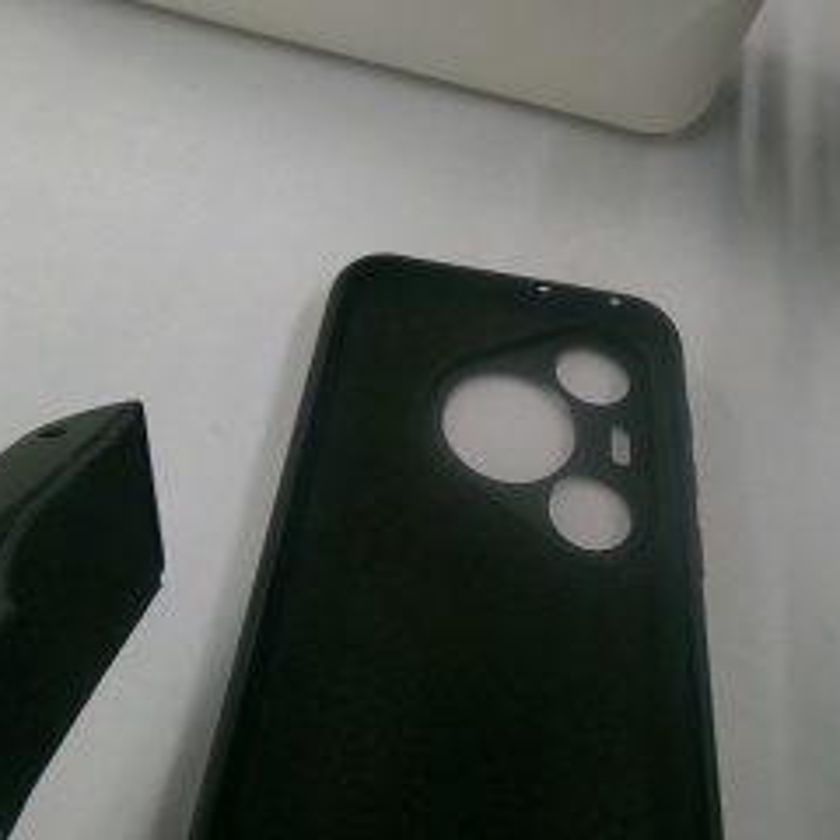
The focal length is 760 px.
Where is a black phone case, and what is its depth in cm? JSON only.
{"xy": [467, 687], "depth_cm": 13.0}
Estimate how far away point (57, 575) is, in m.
0.072
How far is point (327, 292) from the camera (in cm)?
17.9
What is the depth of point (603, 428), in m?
0.166
